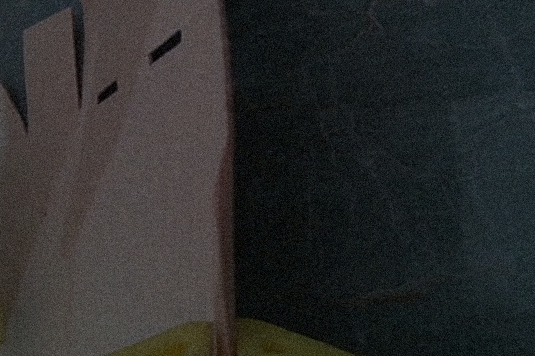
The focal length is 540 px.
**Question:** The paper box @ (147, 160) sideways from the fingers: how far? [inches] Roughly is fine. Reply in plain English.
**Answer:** The TCP must translate sideways to align with the paper box @ (147, 160), by 1 inch left.

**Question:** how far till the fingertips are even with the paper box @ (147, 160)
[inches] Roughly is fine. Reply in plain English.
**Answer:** Measured along the approach axis, the fingertips are short of the paper box @ (147, 160) by 3 inches.

